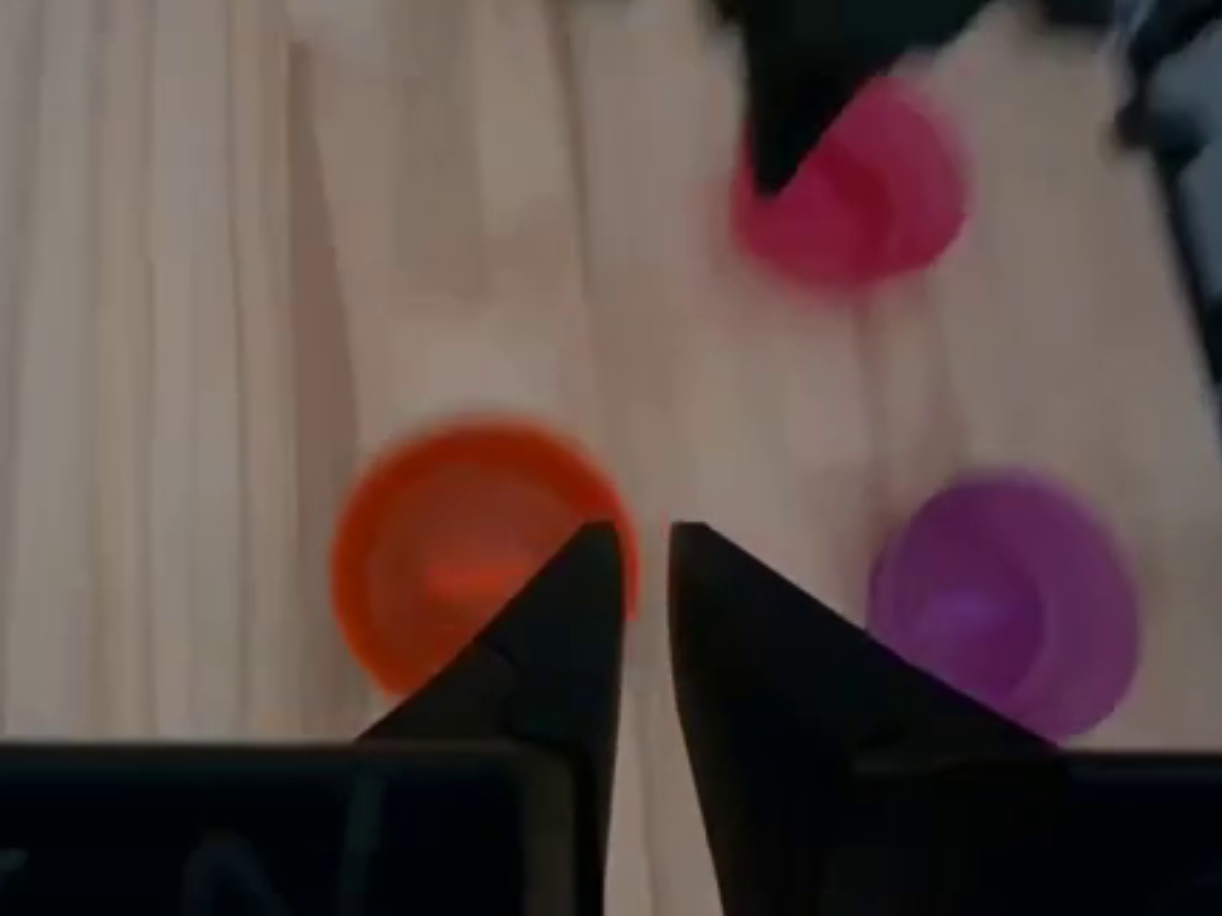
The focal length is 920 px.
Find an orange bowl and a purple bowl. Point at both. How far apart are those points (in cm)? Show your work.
Orange bowl: pixel (472, 500), depth ≈ 38.9 cm
Purple bowl: pixel (1002, 602), depth ≈ 43.6 cm
Difference in the image plane ≈ 25.3 cm
Depth difference = 43.6 − 38.9 = 4.7 cm
Distance = √(difference in the image plane² + depth difference²) = √(25.3² + 4.7²) = 25.7 cm
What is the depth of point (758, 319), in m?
0.454
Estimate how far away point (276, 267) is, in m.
0.415
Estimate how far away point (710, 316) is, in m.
0.449
